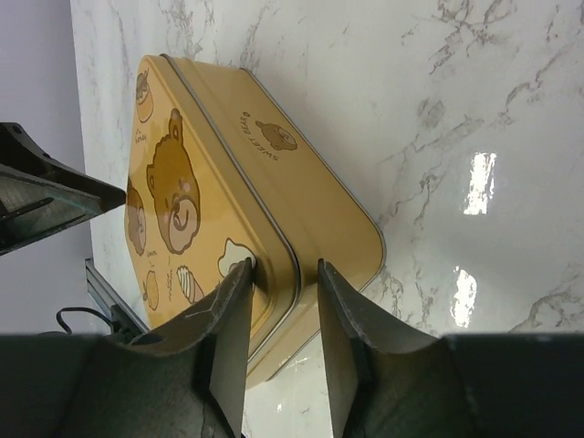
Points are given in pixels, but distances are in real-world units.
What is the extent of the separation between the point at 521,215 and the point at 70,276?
82.8 cm

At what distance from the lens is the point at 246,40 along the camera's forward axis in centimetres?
24.8

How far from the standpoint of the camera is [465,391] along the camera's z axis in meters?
0.032

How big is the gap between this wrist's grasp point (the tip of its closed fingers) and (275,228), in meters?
0.018

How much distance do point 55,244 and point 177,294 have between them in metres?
0.628

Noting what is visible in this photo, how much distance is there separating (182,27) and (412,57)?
0.240 m

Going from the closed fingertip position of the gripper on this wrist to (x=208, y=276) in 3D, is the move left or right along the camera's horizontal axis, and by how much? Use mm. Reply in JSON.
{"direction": "left", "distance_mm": 41}

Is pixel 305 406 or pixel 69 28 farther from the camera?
pixel 69 28

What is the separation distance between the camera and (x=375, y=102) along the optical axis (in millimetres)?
177

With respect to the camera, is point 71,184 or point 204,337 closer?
point 204,337

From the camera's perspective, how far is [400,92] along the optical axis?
166 mm

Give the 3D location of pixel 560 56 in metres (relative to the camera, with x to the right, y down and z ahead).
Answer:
(0.092, -0.056, 0.120)

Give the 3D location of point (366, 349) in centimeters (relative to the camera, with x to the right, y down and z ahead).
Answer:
(1.4, 2.3, 6.3)

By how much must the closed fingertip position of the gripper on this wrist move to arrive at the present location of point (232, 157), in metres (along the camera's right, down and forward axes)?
(-0.026, -0.051, 0.025)

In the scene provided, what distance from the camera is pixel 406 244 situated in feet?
0.570

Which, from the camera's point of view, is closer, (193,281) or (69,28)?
(193,281)

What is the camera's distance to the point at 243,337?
10.5 cm

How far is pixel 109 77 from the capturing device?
48.1 cm

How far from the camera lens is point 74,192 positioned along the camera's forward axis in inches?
10.37

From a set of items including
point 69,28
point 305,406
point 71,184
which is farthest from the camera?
point 69,28

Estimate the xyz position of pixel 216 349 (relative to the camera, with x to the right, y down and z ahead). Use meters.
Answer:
(-0.015, 0.026, 0.071)

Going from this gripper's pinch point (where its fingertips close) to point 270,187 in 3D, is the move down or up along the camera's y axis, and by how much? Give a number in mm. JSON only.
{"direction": "up", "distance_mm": 36}

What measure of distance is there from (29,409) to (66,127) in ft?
2.595

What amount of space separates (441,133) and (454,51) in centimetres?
3.3

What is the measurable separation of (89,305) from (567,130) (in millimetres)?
869

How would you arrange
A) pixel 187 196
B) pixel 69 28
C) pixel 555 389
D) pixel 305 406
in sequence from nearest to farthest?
pixel 555 389
pixel 187 196
pixel 305 406
pixel 69 28

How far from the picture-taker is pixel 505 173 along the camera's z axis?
0.137m
